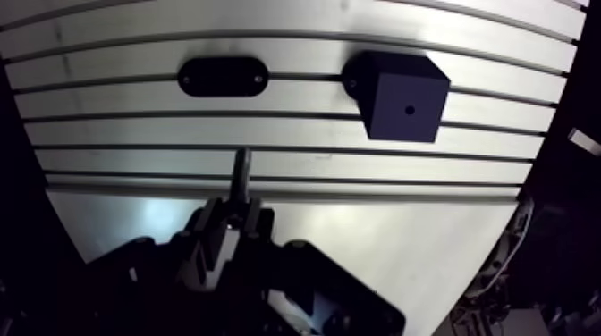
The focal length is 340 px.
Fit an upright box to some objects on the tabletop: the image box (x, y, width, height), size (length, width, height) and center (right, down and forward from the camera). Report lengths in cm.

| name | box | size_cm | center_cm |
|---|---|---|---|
| black block with hole | [343, 51, 108, 91] | [9.6, 7.7, 7.1] | [9.6, -8.2, 34.9] |
| black oval plate | [177, 57, 92, 40] | [10.2, 4.0, 2.1] | [-8.6, -10.3, 36.5] |

